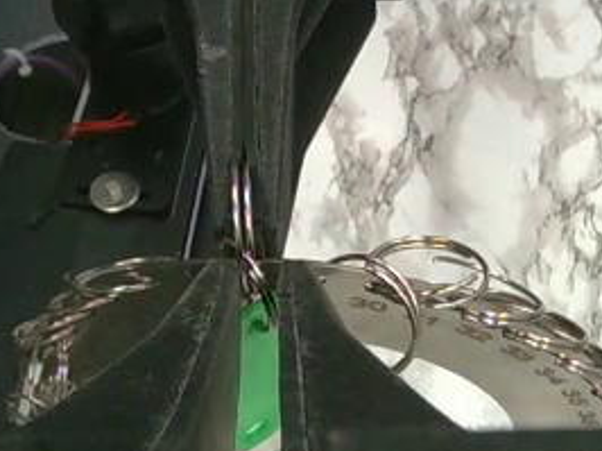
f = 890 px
Operator: Could you estimate how far pixel x=202, y=207 is from the camera, in m? Tell me briefly.
Robot: The depth is 0.537 meters.
Operator: Could you estimate how far pixel x=62, y=207 is from the camera, in m? Tell me briefly.
Robot: The depth is 0.533 meters.
Operator: Could you estimate how far pixel x=376, y=109 is from the camera, in m? Tell me briefly.
Robot: The depth is 0.577 meters.
Operator: Could you estimate how far pixel x=100, y=436 is from the camera, in m? Tell me briefly.
Robot: The depth is 0.081 meters.
